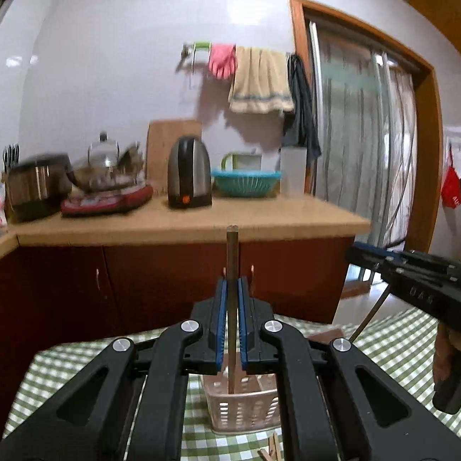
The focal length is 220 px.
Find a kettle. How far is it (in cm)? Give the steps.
Pixel: (189, 173)
Edge pixels: (187, 135), (190, 208)
Size in the image = sqrt((190 - 187)^2 + (208 - 135)^2) = 73 px
Actual size ≈ 22.4 cm
Depth = focal length * actual size / size in the image = 220 * 22.4 / 73 = 67.5 cm
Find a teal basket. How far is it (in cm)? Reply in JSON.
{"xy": [246, 181], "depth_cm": 79.5}
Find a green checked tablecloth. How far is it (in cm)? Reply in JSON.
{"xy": [399, 352], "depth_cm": 31.2}
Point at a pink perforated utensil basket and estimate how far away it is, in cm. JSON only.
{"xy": [243, 409], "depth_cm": 18.2}
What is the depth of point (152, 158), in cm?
94.1
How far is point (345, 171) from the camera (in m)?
1.404
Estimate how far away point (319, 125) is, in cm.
111.7
